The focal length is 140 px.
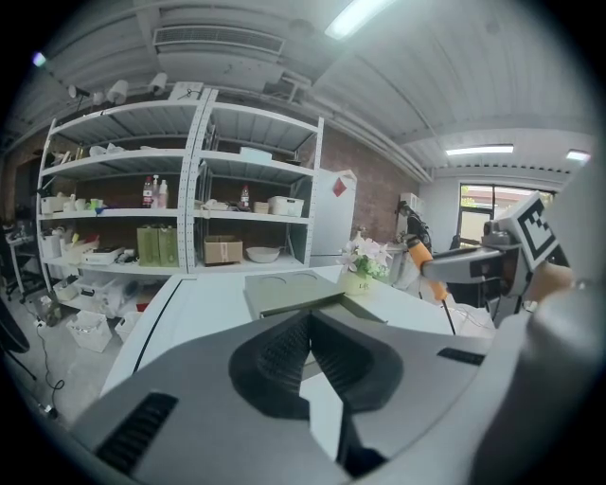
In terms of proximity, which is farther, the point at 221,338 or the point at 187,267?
the point at 187,267

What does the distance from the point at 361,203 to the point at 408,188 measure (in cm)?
193.0

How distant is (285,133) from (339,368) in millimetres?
1625

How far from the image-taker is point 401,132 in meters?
1.984

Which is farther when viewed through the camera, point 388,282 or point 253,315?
point 388,282

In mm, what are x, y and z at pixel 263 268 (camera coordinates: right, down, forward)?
(-335, 209, 1116)

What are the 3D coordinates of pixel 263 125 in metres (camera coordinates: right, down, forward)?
(-0.379, -1.070, 1.062)

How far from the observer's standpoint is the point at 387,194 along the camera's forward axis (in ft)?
8.729

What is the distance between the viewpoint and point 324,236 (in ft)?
4.667

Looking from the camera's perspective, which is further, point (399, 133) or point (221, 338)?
point (399, 133)

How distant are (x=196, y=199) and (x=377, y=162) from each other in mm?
3005

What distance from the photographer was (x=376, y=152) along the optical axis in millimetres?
2358

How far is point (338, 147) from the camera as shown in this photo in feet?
6.483

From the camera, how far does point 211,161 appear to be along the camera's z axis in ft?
2.931

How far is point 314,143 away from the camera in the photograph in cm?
180.6

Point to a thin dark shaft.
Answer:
(449, 319)

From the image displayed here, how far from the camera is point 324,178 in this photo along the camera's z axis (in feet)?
4.222

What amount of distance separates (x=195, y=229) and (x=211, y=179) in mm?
554
